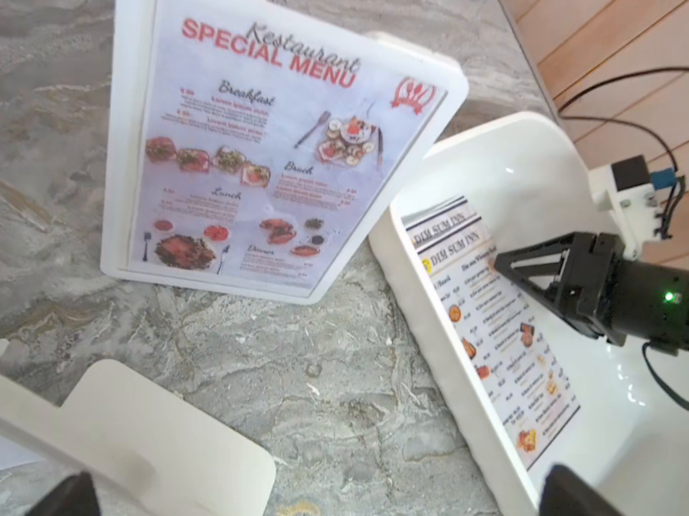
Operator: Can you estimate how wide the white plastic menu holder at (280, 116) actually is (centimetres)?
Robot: 16.2 centimetres
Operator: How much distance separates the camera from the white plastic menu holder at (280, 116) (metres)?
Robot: 0.236 metres
